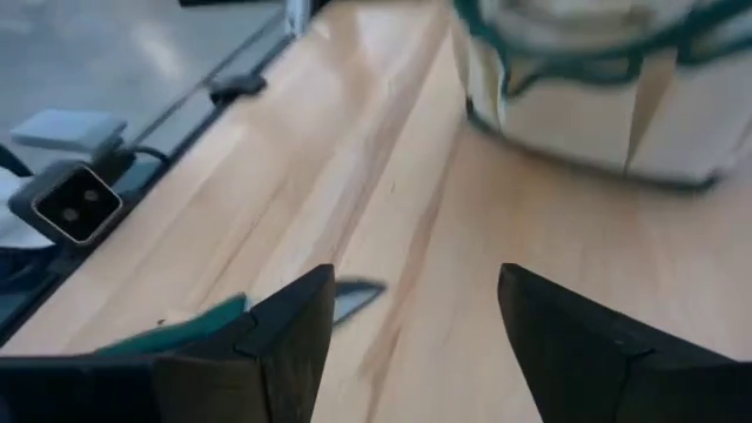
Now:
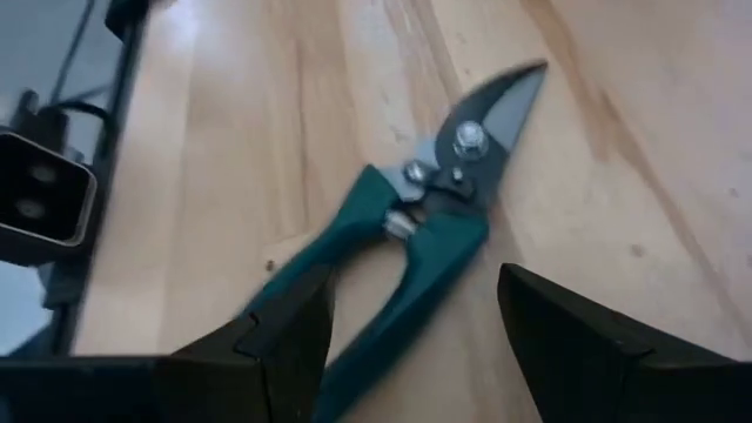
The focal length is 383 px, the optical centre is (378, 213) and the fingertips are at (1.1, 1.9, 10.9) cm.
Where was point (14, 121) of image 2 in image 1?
[98, 158]
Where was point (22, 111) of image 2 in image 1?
[109, 150]
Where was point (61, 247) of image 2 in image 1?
[75, 243]
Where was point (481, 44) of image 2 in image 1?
[370, 249]
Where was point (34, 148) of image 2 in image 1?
[95, 179]
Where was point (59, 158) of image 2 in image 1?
[106, 188]
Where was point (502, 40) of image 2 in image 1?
[381, 253]
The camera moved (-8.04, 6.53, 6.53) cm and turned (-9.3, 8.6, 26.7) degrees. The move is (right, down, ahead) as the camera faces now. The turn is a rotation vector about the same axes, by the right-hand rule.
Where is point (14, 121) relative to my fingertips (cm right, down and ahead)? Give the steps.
In image 1: (98, 158)
Lens distortion: small
Without the rotation = (98, 158) rotated by (9.3, -8.6, -26.7) degrees = (-13, 251)
Disparity in y = 251 − 121 = 130 px
Pixels from centre = 251 − 213 = 38 px
Depth = (focal length × move down − pixels from centre × move ahead) / disparity = (383 × 6.53 − 38 × 6.53) / 130 = (2500.99 − 248.14) / 130 = 2252.85 / 130 = 17.3 cm
Right of the camera ≈ -16.7 cm
Down from the camera ≈ -4.2 cm
Offset = (right, down, depth) − fingertips = (-16.7, -4.2, 17.3) − (1.1, 1.9, 10.9) = (-17.8, -6.1, 6.4) cm
Would the fingertips close on that exact spot? no
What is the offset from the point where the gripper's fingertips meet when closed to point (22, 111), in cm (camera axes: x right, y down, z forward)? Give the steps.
In image 1: (109, 150)
Lens distortion: small
Without the rotation = (109, 150) rotated by (9.3, -8.6, -26.7) degrees = (-6, 237)
Disparity in y = 237 − 111 = 126 px
Pixels from centre = 237 − 213 = 24 px
Depth = (focal length × move down − pixels from centre × move ahead) / disparity = (383 × 6.53 − 24 × 6.53) / 126 = (2500.99 − 156.72) / 126 = 2344.27 / 126 = 18.6 cm
Right of the camera ≈ -17.5 cm
Down from the camera ≈ -5.1 cm
Offset = (right, down, depth) − fingertips = (-17.5, -5.1, 18.6) − (1.1, 1.9, 10.9) = (-18.6, -7.0, 7.7) cm
Would the fingertips close on that exact spot? no
